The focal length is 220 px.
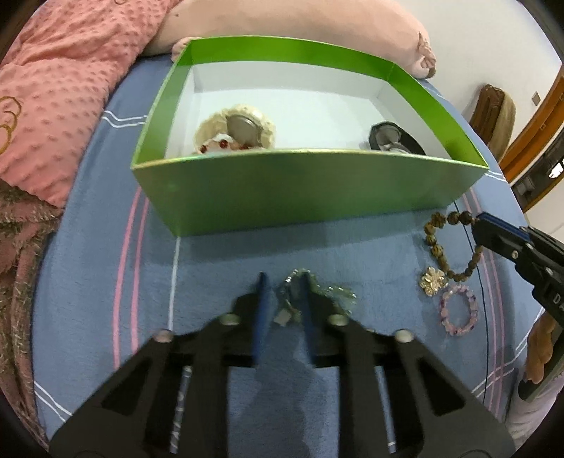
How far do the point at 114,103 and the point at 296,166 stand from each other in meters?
0.281

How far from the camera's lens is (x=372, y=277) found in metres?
0.144

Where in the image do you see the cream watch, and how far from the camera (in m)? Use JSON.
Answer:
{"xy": [234, 132], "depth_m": 0.166}

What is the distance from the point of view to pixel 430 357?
5.0cm

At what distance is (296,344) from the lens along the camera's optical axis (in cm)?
11.7

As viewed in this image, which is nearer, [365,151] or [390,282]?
[365,151]

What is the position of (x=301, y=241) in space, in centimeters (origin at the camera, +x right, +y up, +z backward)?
(1.4, -1.1, -15.0)

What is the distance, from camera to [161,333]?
63mm

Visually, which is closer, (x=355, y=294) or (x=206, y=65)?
(x=355, y=294)

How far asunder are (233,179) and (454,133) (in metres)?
0.235

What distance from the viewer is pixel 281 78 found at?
228mm

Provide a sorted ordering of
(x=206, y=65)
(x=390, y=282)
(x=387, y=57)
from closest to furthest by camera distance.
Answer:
(x=390, y=282) → (x=206, y=65) → (x=387, y=57)

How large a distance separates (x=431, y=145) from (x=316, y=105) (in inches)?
5.89

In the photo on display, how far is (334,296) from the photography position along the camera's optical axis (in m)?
0.132

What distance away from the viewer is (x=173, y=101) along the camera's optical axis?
5.11 inches

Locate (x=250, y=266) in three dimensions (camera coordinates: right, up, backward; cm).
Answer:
(-2.0, -2.7, -13.6)

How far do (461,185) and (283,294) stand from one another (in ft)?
0.601

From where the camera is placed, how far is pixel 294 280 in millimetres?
134
